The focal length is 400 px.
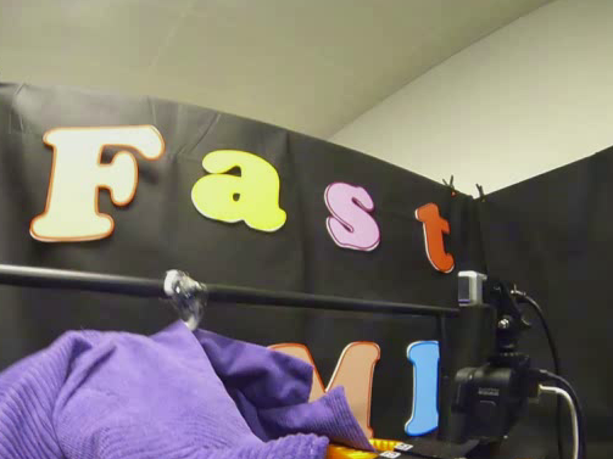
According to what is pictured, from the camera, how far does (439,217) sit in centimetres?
127.9

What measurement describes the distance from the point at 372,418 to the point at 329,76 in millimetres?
1867

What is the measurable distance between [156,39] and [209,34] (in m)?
0.24

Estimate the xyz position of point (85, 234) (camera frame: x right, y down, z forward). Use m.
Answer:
(-0.401, -0.001, 0.635)

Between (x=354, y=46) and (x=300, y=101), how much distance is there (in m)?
0.51

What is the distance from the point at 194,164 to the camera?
828 millimetres

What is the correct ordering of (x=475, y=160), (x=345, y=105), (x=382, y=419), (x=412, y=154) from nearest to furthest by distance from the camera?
(x=382, y=419), (x=475, y=160), (x=412, y=154), (x=345, y=105)

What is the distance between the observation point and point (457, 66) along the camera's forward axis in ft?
6.11

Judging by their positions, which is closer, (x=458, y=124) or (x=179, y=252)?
(x=179, y=252)

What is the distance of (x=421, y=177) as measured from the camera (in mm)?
1333

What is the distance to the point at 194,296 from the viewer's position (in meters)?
0.32

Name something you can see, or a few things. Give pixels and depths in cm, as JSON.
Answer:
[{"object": "black rail", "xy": [27, 275], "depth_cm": 23.2}]

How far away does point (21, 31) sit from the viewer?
3.851ft

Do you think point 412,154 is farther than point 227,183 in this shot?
Yes

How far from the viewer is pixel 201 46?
5.319 ft

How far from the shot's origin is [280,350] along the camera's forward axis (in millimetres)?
733

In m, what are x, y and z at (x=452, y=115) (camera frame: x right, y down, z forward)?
(0.777, -0.677, 1.830)

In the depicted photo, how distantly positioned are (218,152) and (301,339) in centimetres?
50.8
